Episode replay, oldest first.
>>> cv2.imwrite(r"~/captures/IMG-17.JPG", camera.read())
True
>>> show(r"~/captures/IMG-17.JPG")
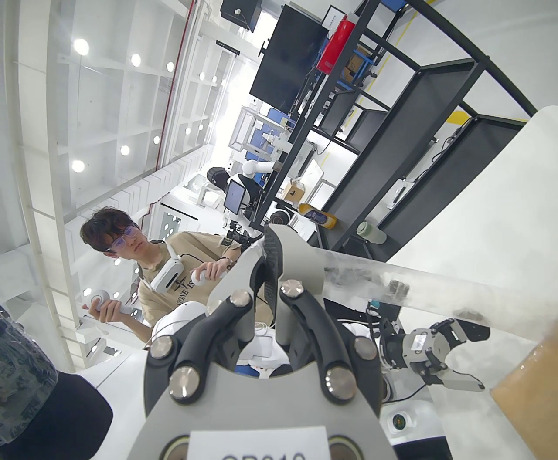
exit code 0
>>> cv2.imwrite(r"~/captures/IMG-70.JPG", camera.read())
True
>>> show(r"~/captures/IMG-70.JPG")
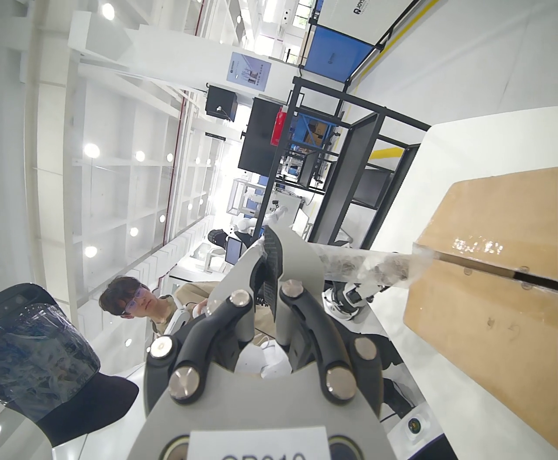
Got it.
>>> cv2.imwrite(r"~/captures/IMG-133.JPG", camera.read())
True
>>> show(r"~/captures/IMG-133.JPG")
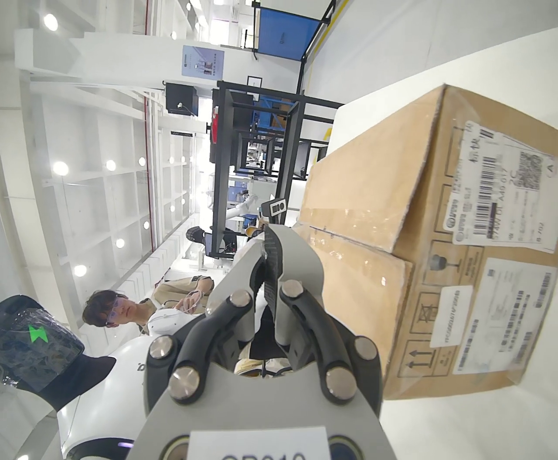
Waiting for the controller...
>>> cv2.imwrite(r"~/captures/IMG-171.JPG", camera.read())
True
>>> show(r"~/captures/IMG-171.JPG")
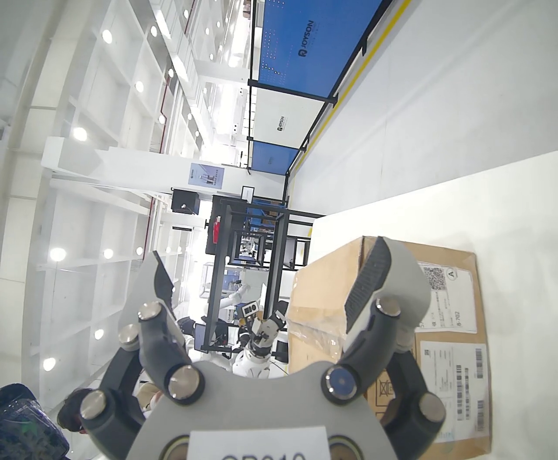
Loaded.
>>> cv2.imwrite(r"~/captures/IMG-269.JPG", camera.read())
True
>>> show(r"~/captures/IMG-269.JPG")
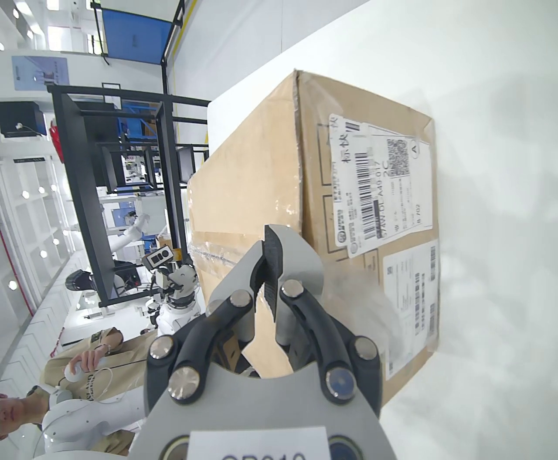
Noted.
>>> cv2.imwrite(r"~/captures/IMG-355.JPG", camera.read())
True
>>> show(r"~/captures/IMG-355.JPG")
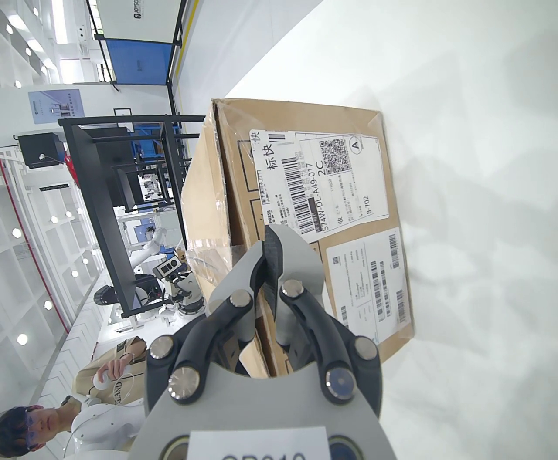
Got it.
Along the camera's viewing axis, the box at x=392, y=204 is 7.6 in out.
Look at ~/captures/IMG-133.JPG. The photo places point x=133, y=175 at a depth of 183.3 in.
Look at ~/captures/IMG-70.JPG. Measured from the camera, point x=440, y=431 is 22.8 in away.
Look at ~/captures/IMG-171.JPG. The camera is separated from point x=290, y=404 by 2.0 in.
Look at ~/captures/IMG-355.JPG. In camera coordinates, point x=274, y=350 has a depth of 5.4 in.
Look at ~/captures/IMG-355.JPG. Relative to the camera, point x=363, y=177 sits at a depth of 6.9 in.
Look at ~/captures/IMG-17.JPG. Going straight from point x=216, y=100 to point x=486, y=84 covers 202.3 in.
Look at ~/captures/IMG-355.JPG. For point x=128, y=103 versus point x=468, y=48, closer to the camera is point x=468, y=48.
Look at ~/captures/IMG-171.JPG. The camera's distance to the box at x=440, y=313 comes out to 9.1 in.
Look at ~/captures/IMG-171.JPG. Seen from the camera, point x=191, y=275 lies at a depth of 215.0 in.
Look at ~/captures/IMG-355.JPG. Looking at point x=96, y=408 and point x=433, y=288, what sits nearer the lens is point x=433, y=288.
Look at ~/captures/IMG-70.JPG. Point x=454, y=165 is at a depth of 19.8 in.
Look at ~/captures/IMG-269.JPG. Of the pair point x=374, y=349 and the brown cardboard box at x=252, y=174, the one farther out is the brown cardboard box at x=252, y=174.
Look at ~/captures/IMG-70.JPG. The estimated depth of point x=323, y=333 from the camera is 2.7 in.
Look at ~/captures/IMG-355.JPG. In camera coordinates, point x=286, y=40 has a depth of 10.6 in.
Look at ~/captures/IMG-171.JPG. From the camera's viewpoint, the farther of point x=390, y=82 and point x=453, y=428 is point x=390, y=82.
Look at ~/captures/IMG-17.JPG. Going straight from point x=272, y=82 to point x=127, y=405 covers 130.6 in.
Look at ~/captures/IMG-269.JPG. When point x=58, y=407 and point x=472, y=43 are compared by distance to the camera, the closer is point x=472, y=43.
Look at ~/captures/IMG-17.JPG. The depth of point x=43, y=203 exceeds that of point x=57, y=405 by 97.1 in.
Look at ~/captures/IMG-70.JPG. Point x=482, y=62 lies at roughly 42.3 in from the camera.
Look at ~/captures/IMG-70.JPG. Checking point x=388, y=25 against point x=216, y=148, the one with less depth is point x=388, y=25.
